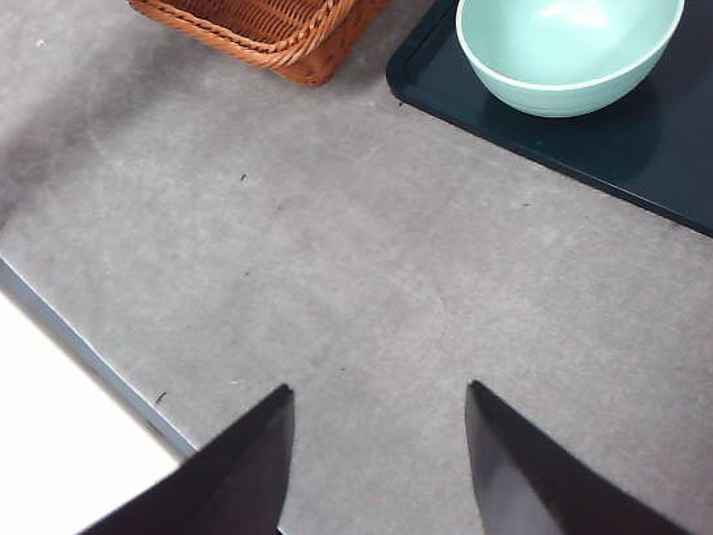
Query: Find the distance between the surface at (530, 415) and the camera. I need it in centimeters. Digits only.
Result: 29.9
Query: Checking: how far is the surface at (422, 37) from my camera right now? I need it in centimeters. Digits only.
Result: 42.2
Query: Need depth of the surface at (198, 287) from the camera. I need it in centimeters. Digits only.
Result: 39.6
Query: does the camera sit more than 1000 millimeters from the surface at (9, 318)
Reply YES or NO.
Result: NO.
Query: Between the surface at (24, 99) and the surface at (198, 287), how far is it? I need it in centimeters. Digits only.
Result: 28.9
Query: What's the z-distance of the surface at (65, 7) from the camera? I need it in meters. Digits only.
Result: 0.581
